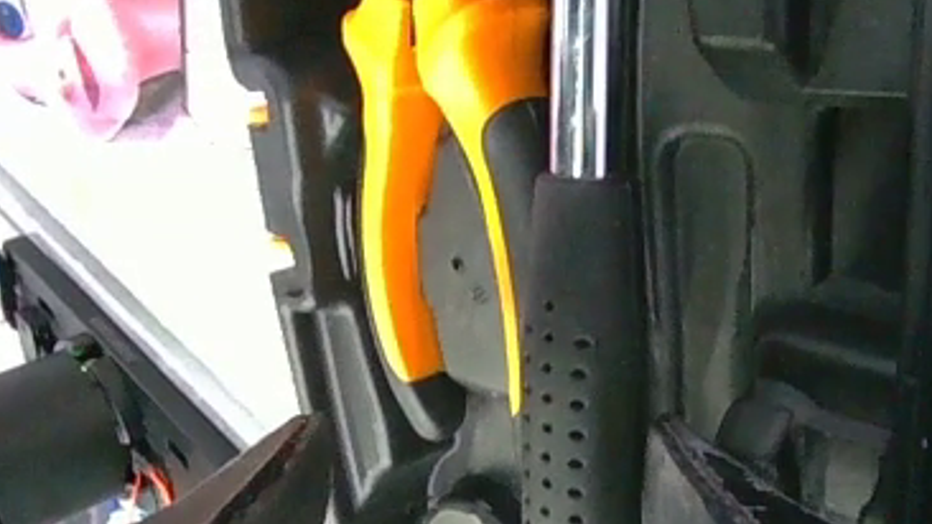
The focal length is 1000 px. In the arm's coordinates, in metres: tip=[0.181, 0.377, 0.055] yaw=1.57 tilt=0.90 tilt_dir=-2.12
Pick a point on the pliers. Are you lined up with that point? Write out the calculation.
Pliers: at (446, 31)
Spot straight below the gripper: (515, 419)
Gap right in the picture ≈ -0.029 m
Gap up in the picture ≈ 0.053 m
Picture right, in the arm's axes = (cos(yaw), sin(yaw)) = (cos(1.57), sin(1.57)) = (0.001, 1.000)
Picture up, in the arm's axes = (-sin(yaw), cos(yaw)) = (-1.000, 0.001)
Move = gap right · picture right + gap up · picture up = -0.029 · (0.001, 1.000) + 0.053 · (-1.000, 0.001) = (-0.053, -0.029) m
Target = tip + move = (0.181, 0.377) + (-0.053, -0.029) = (0.128, 0.348) m
Length of the move = √((-0.053)² + (-0.029)²) = 0.060 m
Lined up (within 0.02 m)? 0.060 ≥ 0.02, so no
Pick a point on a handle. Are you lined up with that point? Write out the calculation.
Handle: at (584, 331)
Spot straight below the gripper: (515, 419)
Gap right in the picture ≈ 0.011 m
Gap up in the picture ≈ 0.018 m
Picture right, in the arm's axes = (cos(yaw), sin(yaw)) = (cos(1.57), sin(1.57)) = (0.001, 1.000)
Picture up, in the arm's axes = (-sin(yaw), cos(yaw)) = (-1.000, 0.001)
Move = gap right · picture right + gap up · picture up = 0.011 · (0.001, 1.000) + 0.018 · (-1.000, 0.001) = (-0.018, 0.011) m
Target = tip + move = (0.181, 0.377) + (-0.018, 0.011) = (0.163, 0.388) m
Length of the move = √((-0.018)² + 0.011²) = 0.021 m
Lined up (within 0.02 m)? 0.021 ≥ 0.02, so no
